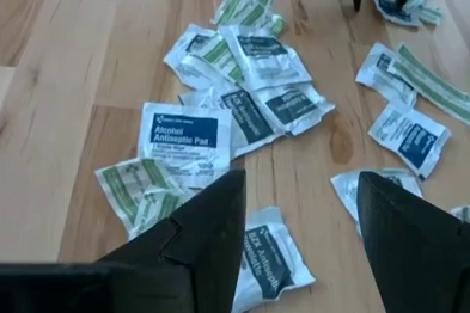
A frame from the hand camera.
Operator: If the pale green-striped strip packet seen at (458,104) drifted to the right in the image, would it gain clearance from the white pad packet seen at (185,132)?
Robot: yes
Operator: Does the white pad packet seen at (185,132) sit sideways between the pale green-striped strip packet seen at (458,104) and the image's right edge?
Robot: no
